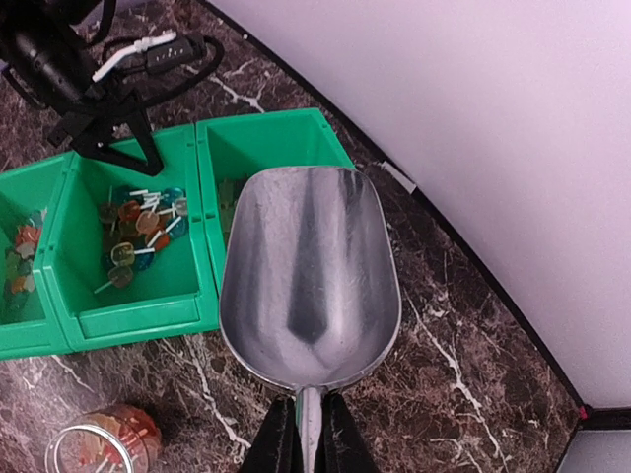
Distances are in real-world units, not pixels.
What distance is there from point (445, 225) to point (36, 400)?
56.2 cm

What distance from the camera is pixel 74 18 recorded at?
7.20 inches

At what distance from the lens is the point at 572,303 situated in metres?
0.371

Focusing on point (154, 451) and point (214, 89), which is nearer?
point (154, 451)

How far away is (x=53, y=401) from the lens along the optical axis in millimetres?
252

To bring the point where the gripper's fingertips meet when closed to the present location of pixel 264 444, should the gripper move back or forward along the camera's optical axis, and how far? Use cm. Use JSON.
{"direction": "back", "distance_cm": 2.7}

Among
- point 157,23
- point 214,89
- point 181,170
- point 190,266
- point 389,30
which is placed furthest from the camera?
point 157,23

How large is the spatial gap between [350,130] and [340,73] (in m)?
0.089

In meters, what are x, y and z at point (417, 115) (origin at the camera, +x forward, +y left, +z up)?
(0.413, -0.148, 0.161)

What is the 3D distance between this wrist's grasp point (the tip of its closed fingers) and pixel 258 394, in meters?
0.251

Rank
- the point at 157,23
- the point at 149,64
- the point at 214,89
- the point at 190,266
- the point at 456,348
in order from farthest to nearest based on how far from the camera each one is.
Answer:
the point at 157,23 > the point at 214,89 > the point at 456,348 > the point at 190,266 > the point at 149,64

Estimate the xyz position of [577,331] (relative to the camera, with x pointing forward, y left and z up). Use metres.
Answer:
(0.383, -0.409, -0.143)

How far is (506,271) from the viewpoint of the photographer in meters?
0.437

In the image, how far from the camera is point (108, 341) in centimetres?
20.3

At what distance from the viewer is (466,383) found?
14.70 inches

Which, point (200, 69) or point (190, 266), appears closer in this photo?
point (190, 266)

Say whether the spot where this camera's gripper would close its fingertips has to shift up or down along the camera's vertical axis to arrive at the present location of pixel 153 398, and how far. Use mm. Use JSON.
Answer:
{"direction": "down", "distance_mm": 109}

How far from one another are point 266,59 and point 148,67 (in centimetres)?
30.9

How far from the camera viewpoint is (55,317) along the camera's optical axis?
7.36 inches

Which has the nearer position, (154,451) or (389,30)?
(154,451)

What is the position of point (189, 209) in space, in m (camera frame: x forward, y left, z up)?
(0.221, 0.079, 0.019)

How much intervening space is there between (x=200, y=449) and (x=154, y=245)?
0.206 m

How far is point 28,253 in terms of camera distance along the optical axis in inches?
10.29

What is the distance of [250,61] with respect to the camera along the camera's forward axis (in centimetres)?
48.3

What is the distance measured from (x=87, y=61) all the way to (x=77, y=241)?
0.492 feet

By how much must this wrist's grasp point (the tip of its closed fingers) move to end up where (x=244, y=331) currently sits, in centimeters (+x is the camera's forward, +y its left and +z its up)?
(0.3, 1.9, 2.4)

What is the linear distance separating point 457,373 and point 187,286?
33.8cm
